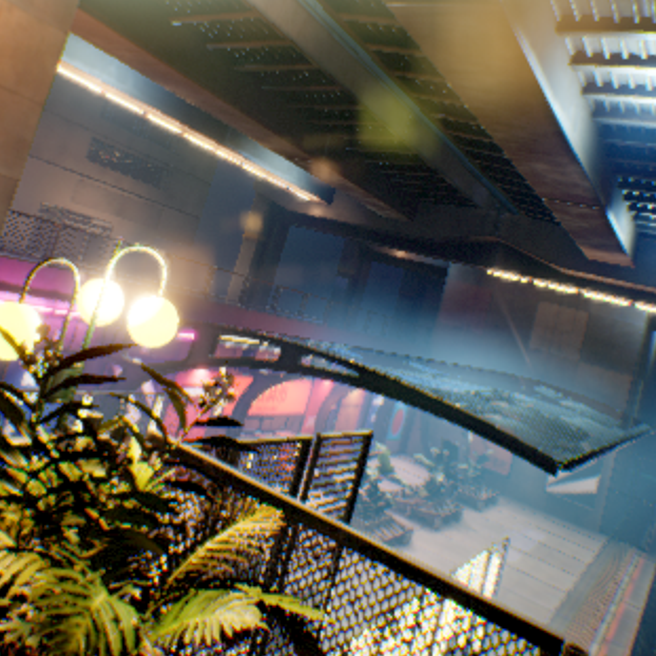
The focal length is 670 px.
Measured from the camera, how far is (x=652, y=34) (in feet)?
41.6

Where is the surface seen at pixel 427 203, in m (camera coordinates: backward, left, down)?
(-37.62, -5.49, -7.24)

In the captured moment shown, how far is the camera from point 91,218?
4514cm

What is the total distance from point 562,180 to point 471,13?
10644 millimetres

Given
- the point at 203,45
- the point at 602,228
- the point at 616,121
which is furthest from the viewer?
the point at 602,228

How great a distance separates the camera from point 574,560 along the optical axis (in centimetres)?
3495

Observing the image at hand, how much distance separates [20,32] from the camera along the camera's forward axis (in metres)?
11.4

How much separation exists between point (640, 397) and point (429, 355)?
16133 millimetres

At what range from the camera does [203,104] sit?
75.1ft

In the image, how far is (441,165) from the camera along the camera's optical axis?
30.4 meters

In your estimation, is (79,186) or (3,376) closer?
(3,376)

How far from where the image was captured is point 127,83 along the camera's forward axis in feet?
80.6

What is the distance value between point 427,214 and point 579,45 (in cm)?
2291

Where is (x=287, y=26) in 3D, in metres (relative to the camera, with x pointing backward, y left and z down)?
(-18.07, 1.15, -8.71)

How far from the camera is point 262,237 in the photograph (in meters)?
43.4

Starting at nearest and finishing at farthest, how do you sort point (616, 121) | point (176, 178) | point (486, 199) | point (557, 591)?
point (616, 121)
point (557, 591)
point (486, 199)
point (176, 178)

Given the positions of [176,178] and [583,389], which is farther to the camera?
[176,178]

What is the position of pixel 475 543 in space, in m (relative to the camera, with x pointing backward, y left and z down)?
(-32.46, -6.31, 8.93)

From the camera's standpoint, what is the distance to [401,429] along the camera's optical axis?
46092 millimetres

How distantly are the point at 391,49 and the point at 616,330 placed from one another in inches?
1207

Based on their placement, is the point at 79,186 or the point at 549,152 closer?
the point at 549,152

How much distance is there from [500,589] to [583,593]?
4.87 m

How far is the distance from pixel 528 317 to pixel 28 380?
33.5 meters
